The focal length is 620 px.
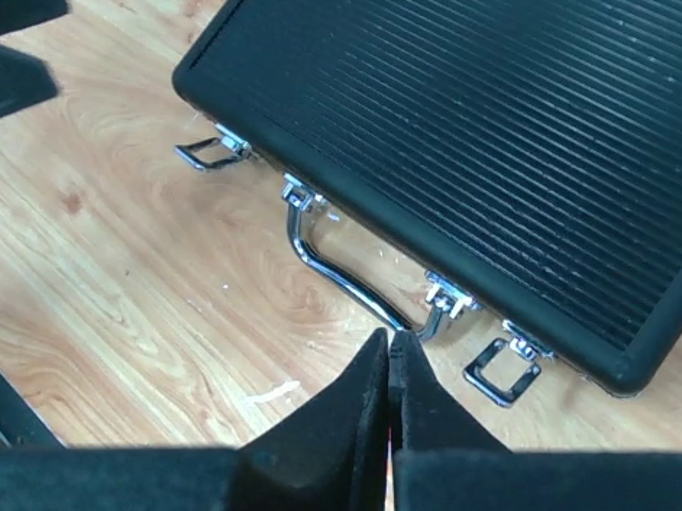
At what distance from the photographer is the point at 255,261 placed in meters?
0.39

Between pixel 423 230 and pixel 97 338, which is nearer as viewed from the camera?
pixel 423 230

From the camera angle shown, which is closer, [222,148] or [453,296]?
[453,296]

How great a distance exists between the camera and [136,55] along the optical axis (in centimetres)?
47.3

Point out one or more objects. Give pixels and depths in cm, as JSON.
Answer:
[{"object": "handle", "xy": [354, 285], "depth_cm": 35.0}]

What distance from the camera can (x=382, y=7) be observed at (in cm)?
32.4

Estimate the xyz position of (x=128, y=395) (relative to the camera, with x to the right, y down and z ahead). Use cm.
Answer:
(-12.8, 8.6, 39.5)

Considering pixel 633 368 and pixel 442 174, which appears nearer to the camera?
pixel 633 368

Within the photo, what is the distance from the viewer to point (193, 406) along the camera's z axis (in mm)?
376

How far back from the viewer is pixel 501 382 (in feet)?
1.01

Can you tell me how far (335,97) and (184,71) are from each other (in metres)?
0.10

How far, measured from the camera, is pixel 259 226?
0.39 m

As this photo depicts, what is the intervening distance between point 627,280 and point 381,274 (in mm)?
145

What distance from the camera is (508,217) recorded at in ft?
0.88

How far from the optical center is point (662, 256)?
238 mm

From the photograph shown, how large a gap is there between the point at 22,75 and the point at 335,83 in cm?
15.2

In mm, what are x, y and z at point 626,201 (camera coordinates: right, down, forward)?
(120, -23, 250)

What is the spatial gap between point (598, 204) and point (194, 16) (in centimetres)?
33.2
